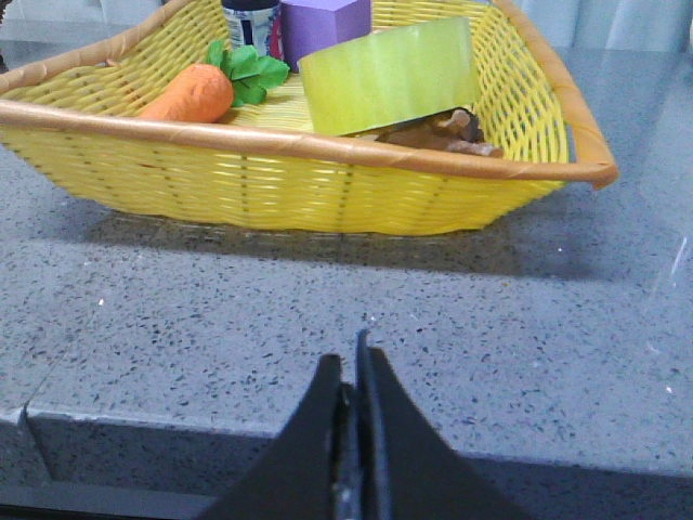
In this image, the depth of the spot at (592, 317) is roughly 23.1 cm.
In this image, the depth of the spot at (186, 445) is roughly 18.3 cm.
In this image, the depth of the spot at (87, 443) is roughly 18.5 cm.
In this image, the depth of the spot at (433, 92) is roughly 30.3 cm.
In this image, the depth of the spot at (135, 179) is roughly 25.3 cm.
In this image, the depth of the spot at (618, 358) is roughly 21.1 cm.
